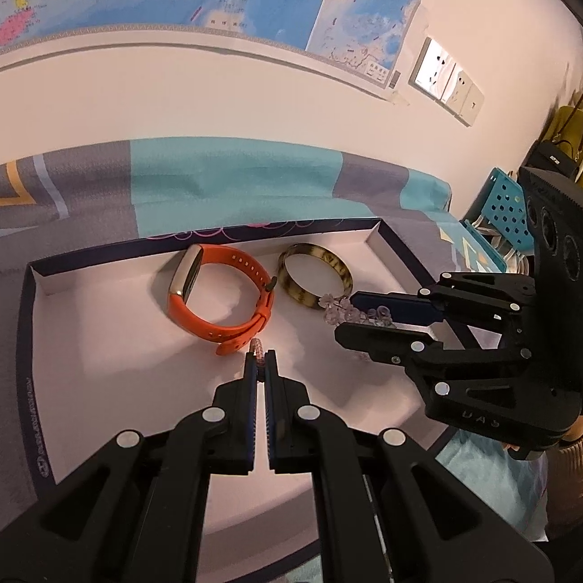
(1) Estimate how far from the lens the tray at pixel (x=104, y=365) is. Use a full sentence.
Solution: The distance from the camera to the tray at pixel (x=104, y=365) is 5.0in.
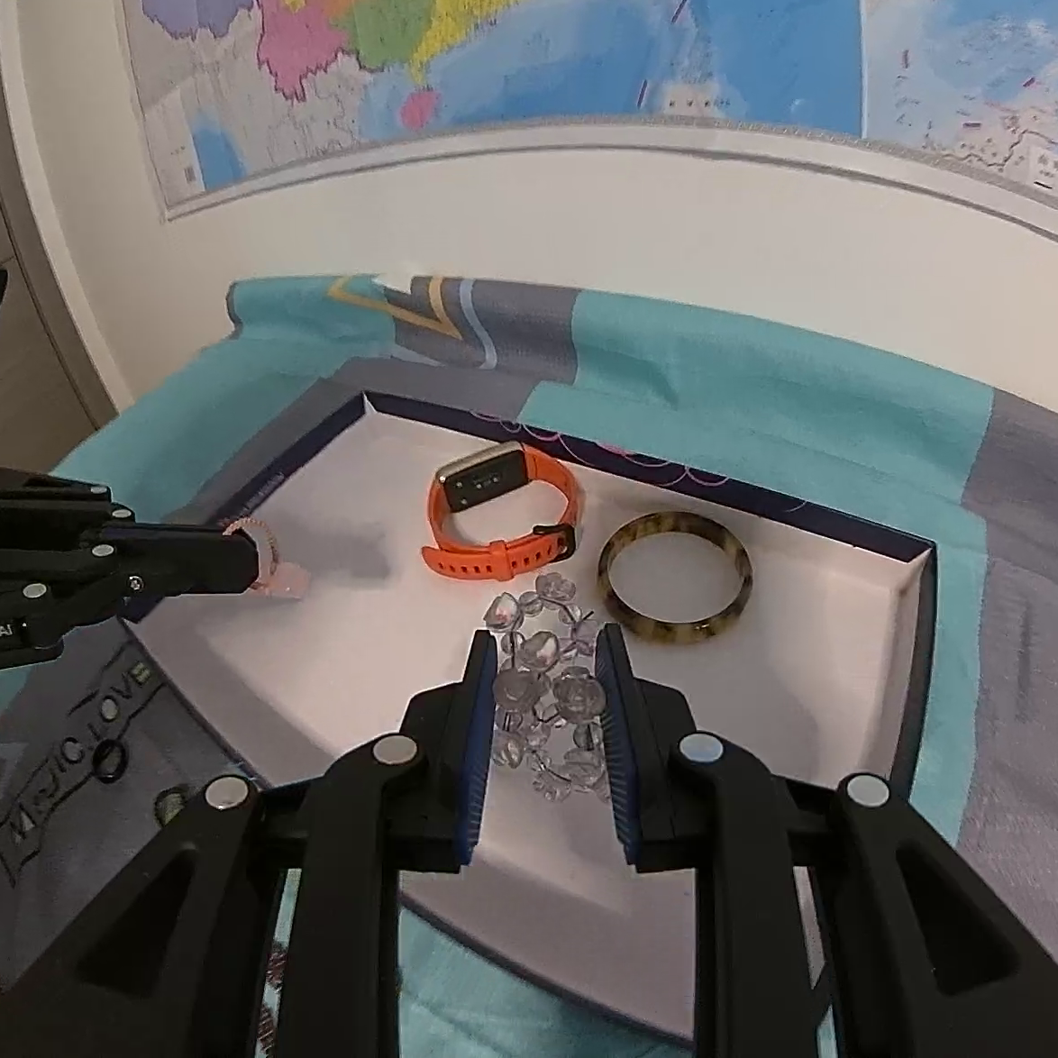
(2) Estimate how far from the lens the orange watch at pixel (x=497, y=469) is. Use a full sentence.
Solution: The distance from the camera to the orange watch at pixel (x=497, y=469) is 9.9in.
